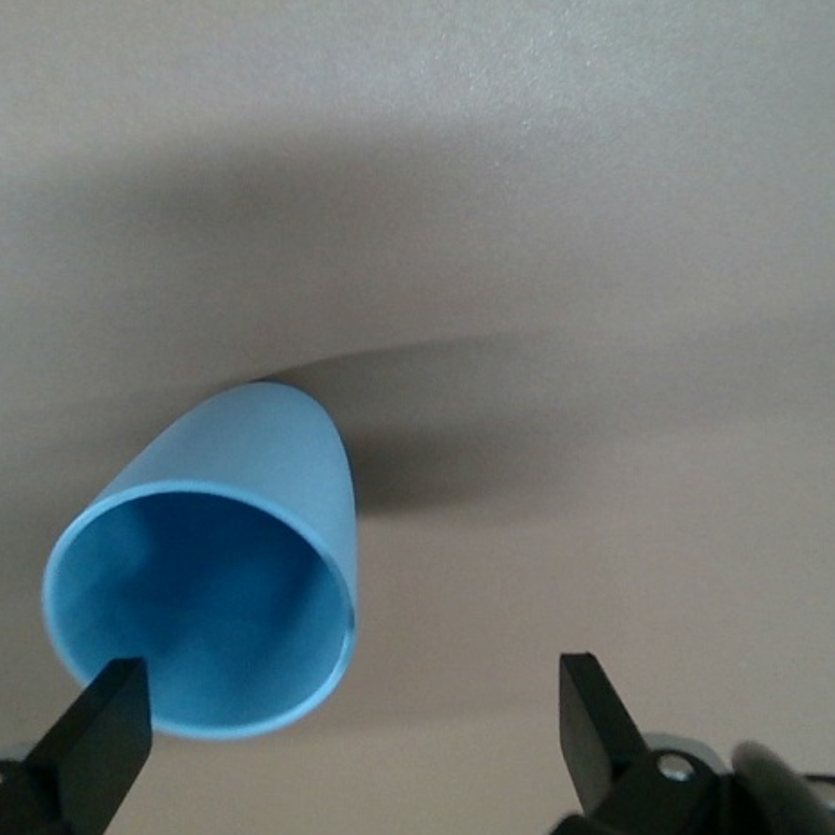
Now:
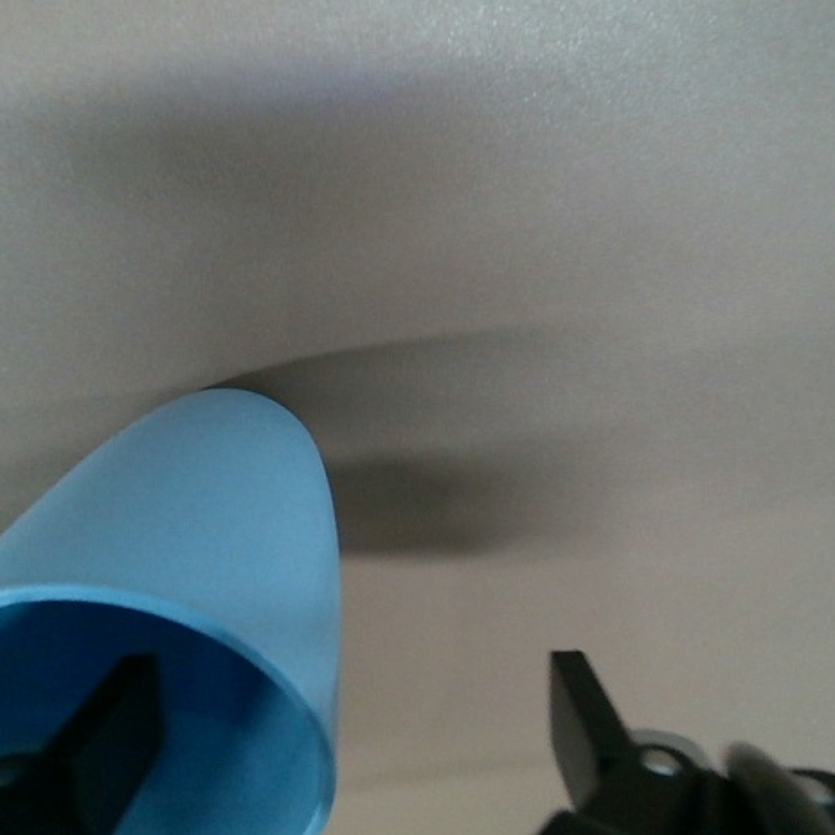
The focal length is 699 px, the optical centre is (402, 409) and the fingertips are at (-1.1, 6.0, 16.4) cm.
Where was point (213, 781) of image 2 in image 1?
[263, 655]
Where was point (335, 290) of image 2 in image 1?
[352, 305]
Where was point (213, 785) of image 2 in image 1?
[264, 657]
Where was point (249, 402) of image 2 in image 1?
[281, 392]
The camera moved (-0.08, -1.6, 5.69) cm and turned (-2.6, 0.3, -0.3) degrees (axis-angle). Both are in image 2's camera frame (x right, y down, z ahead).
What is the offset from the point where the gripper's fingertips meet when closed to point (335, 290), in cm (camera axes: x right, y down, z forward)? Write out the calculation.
In image 1: (352, 305)
Lens distortion: small
Corrected for the turn = (352, 305) rotated by (2.6, -0.3, 0.3) degrees = (349, 272)
Shift in y = 272 - 290 = -18 px
Pixels from centre = 272 - 409 = -137 px
Depth = (focal length · move down - pixels from centre · move ahead) / shift = (699 · (-1.6) - (-137) · 5.69) / (-18) = (-1118.4 - (-779.53)) / (-18) = -338.87 / (-18) = 18.8 cm
Right of the camera = (x - centre x) · depth / focal length = (335 - 402) · 18.8 / 699 = -1.8 cm
Down from the camera = (y - centre y) · depth / focal length = (290 - 409) · 18.8 / 699 = -3.2 cm
Offset = (right, down, depth) - fingertips = (-1.8, -3.2, 18.8) - (-1.1, 6.0, 16.4) = (-0.7, -9.2, 2.4) cm
Between the fingers? no
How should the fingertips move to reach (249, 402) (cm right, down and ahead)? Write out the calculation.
In image 1: (281, 392)
Lens distortion: small
Corrected for the turn = (281, 392) rotated by (2.6, -0.3, 0.3) degrees = (277, 360)
Shift in y = 360 - 402 = -42 px
Pixels from centre = 360 - 409 = -49 px
Depth = (focal length · move down - pixels from centre · move ahead) / shift = (699 · (-1.6) - (-49) · 5.69) / (-42) = (-1118.4 - (-278.81)) / (-42) = -839.59 / (-42) = 20.0 cm
Right of the camera = (x - centre x) · depth / focal length = (249 - 402) · 20.0 / 699 = -4.4 cm
Down from the camera = (y - centre y) · depth / focal length = (402 - 409) · 20.0 / 699 = -0.2 cm
Offset = (right, down, depth) - fingertips = (-4.4, -0.2, 20.0) - (-1.1, 6.0, 16.4) = (-3.3, -6.2, 3.6) cm
Between the fingers? no
